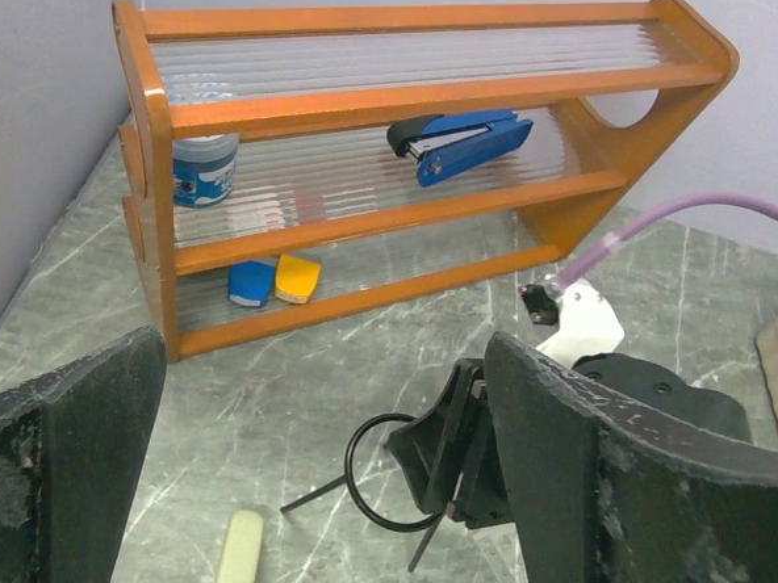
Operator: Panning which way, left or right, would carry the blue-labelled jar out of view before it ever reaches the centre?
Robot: right
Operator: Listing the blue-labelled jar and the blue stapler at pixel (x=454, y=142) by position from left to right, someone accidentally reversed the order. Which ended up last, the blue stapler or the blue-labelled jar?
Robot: the blue-labelled jar
